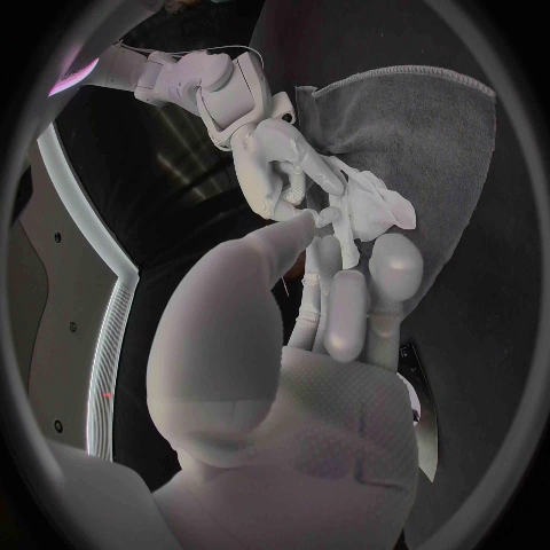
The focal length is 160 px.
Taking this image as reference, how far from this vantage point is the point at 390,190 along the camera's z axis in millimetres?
123

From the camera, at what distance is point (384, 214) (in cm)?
13.7

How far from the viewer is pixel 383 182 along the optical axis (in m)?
0.131

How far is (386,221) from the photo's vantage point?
13.7cm

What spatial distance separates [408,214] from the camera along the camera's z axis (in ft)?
0.352

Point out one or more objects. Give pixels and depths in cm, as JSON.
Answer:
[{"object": "mask", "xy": [376, 205], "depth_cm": 14.6}]

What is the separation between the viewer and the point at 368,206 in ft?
0.528

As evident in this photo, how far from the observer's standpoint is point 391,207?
12.5 cm

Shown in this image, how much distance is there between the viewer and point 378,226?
0.505 feet
